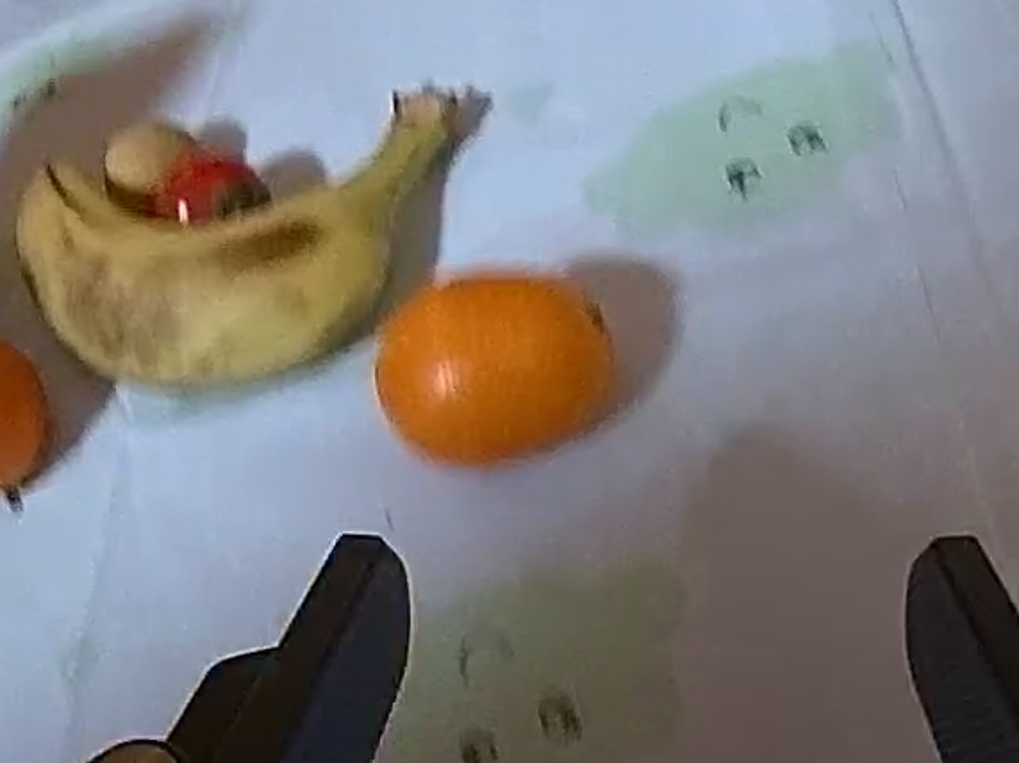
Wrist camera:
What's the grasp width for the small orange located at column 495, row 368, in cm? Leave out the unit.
4.0
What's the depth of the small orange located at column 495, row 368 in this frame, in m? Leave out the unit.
0.173
